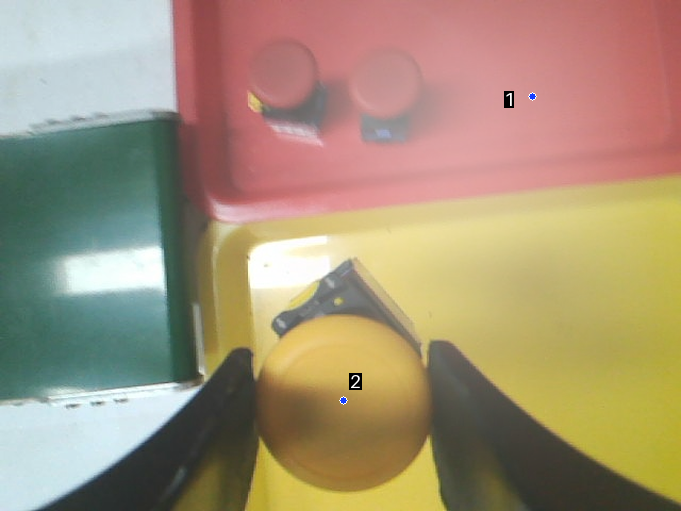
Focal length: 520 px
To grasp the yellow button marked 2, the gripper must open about 0.029 meters.
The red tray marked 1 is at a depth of 0.338 meters.
